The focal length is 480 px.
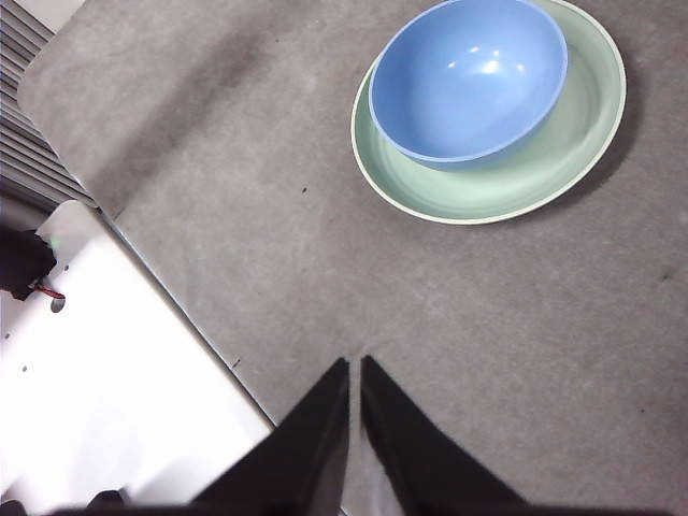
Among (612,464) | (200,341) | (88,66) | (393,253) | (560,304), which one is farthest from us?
(88,66)

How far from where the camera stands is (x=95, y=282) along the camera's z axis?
0.483 meters

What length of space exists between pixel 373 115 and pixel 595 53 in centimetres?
16.6

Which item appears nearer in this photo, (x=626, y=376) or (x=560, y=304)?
(x=626, y=376)

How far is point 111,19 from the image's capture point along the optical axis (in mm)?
623

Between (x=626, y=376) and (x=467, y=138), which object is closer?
(x=626, y=376)

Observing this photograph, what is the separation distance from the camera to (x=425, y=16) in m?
0.372

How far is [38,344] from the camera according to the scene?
0.484 m

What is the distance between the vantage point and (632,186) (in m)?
0.331

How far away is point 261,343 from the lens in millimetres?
395

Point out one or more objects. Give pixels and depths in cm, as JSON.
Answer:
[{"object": "bowl", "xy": [469, 81], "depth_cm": 39.2}, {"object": "plate", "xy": [539, 177], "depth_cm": 35.1}, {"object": "white robot base panel", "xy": [97, 397], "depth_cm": 43.6}]

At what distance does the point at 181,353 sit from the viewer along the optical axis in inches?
16.52

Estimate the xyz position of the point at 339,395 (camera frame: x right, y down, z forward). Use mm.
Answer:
(-3, 29, 100)

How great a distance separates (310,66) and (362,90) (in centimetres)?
8.5

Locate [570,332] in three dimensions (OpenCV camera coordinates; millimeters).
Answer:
(141, 49, 316)

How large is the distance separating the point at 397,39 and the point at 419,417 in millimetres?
348

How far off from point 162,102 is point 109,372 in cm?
29.0

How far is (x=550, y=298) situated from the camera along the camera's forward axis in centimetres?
32.6
